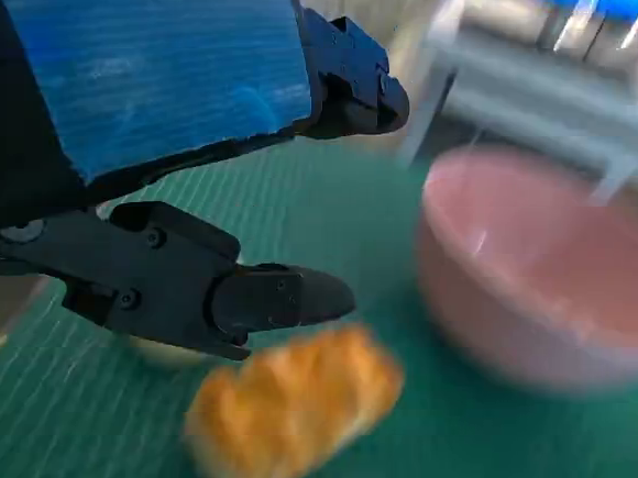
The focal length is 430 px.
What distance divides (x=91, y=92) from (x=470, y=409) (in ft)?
0.955

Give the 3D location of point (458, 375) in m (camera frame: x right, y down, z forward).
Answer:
(0.097, 0.095, 0.299)

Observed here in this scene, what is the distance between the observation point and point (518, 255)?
0.365m

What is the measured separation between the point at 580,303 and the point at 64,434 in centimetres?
35.4

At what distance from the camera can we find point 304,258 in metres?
0.347

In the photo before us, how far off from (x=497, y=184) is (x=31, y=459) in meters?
0.345

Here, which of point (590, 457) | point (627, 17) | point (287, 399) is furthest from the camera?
point (627, 17)

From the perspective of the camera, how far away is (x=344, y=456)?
0.234 meters

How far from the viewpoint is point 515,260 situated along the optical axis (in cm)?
36.7

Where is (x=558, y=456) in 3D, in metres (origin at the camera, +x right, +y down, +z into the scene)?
(0.153, 0.140, 0.271)

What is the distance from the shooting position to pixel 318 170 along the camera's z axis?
45.6 centimetres

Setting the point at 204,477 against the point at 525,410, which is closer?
the point at 204,477

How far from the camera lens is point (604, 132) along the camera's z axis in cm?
87.2

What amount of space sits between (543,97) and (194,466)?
92.5cm

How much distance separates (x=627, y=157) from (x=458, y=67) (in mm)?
404

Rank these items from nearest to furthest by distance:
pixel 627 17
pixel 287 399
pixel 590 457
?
pixel 287 399
pixel 590 457
pixel 627 17

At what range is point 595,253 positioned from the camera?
0.336 meters

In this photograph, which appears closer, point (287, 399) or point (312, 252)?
point (287, 399)

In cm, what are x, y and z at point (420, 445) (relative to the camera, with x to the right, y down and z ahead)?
(6.0, 12.2, 25.1)

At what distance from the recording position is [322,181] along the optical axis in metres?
0.443

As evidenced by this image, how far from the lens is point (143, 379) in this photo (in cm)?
23.5

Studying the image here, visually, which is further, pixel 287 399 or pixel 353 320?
pixel 353 320

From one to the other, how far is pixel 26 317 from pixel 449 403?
26.2 cm
